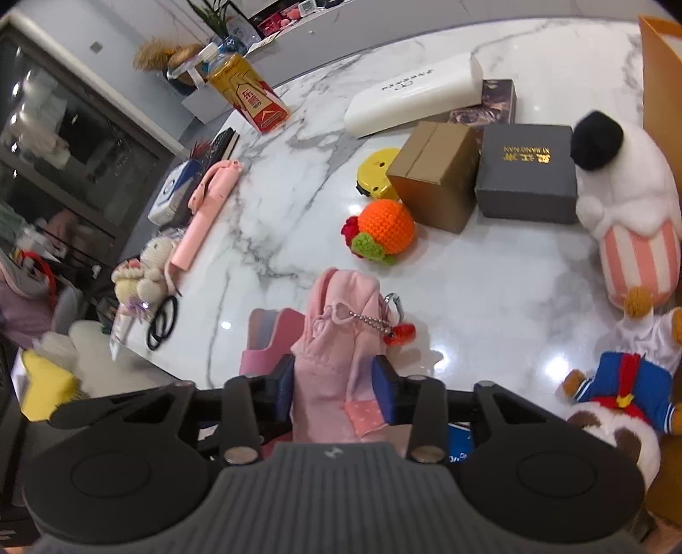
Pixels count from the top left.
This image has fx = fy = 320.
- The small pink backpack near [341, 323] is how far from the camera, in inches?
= 5.2
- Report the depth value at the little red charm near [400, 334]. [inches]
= 7.2
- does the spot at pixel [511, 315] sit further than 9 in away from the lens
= No.
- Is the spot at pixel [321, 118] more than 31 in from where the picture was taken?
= No.
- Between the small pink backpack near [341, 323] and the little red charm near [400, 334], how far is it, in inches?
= 2.4
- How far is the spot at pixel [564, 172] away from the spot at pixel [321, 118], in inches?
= 13.3
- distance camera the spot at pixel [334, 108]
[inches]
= 15.5
